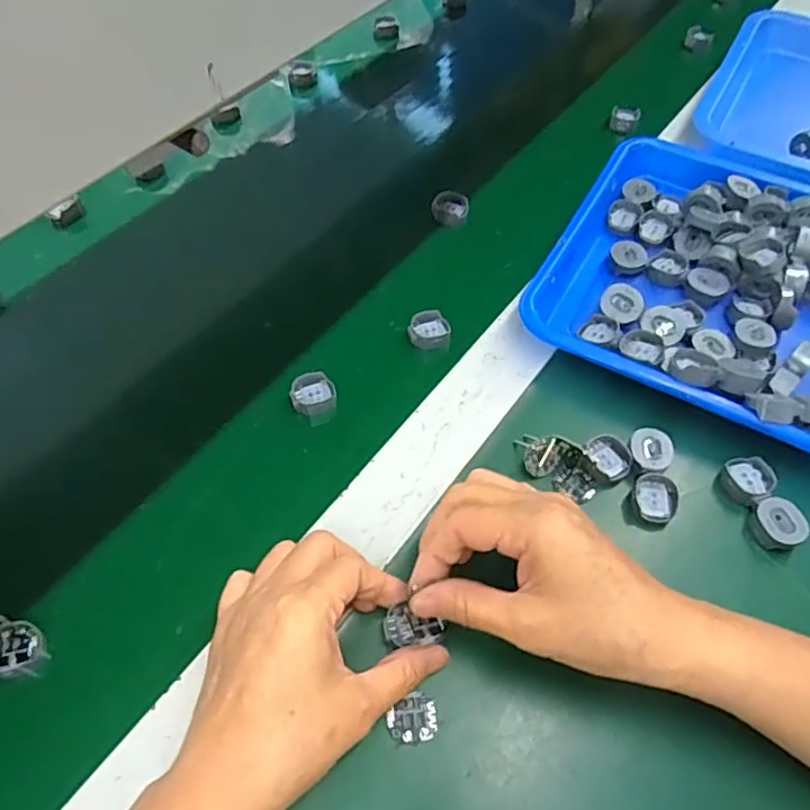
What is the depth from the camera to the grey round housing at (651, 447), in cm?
39.4
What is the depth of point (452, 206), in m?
0.535
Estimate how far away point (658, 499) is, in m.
0.374
